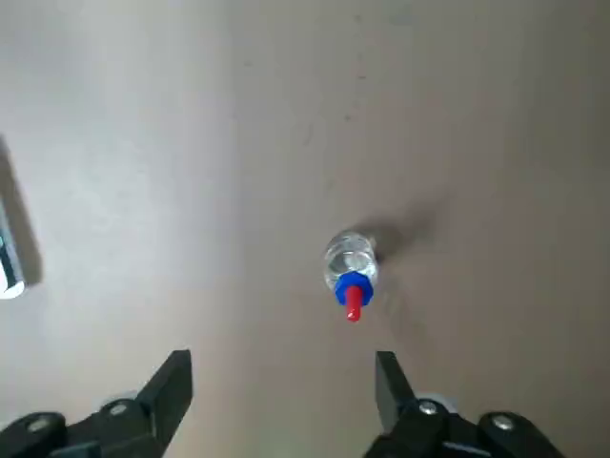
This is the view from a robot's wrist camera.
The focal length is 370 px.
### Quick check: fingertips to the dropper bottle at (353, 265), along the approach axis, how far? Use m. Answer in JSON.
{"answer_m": 0.214}

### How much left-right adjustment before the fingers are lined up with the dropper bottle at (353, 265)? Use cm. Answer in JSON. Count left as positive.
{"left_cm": -5.4}

